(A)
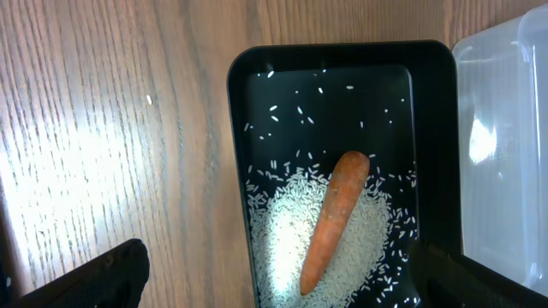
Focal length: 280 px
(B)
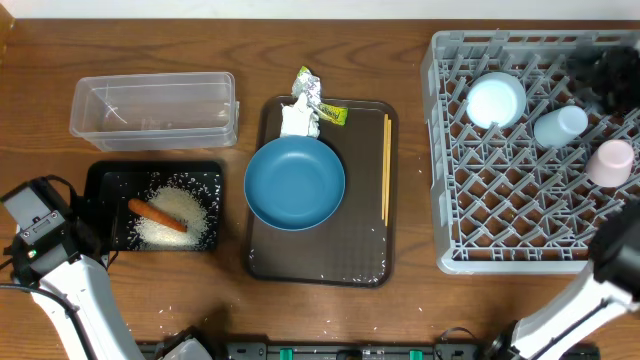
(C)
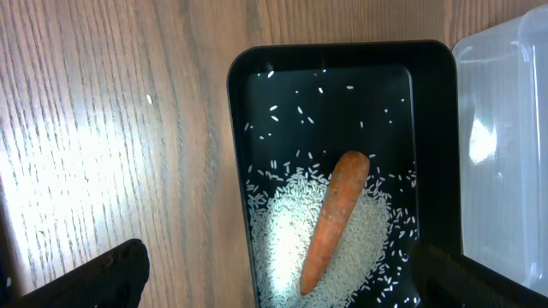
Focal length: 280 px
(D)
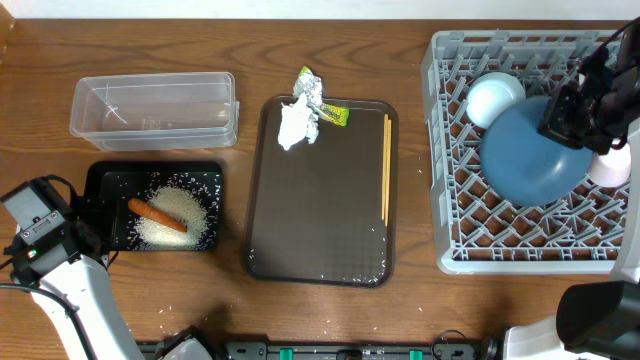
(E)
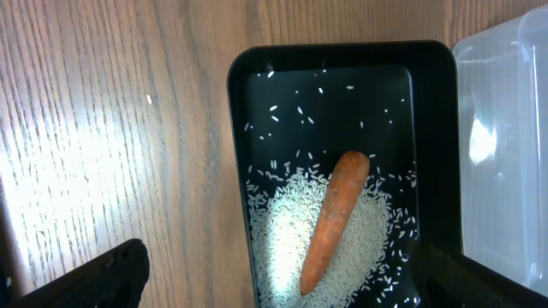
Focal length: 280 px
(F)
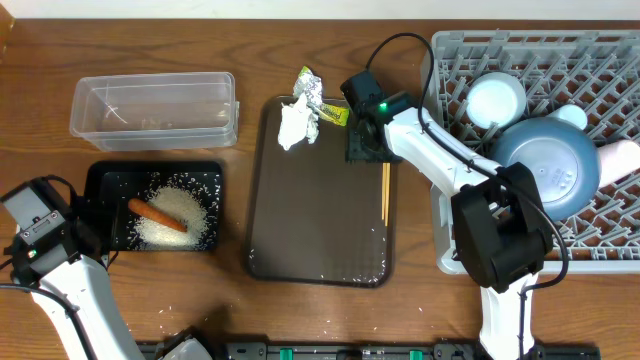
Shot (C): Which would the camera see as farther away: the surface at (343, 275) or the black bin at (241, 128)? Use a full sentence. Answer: Between the surface at (343, 275) and the black bin at (241, 128), the one lying at greater depth is the surface at (343, 275).
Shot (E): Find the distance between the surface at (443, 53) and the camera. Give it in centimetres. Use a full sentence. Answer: The camera sees the surface at (443, 53) at a depth of 22.2 cm.
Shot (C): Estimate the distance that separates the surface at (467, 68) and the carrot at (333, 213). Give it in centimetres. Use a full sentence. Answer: The real-world distance between the surface at (467, 68) and the carrot at (333, 213) is approximately 18.8 cm.
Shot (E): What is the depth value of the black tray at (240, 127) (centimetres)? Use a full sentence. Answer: The depth of the black tray at (240, 127) is 22.3 cm.
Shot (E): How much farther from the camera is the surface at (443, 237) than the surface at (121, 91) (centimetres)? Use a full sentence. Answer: With the surface at (121, 91) set to zero depth, the surface at (443, 237) sits at 5.2 cm.
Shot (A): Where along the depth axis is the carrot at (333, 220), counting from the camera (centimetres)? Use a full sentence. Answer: Relative to the camera, the carrot at (333, 220) sits at a depth of 22.7 cm.
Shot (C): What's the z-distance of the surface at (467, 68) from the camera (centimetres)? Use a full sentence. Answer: The camera is separated from the surface at (467, 68) by 25.9 cm.
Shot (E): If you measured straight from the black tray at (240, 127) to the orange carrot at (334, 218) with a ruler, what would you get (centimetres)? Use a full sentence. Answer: The distance of the black tray at (240, 127) from the orange carrot at (334, 218) is about 10.6 cm.
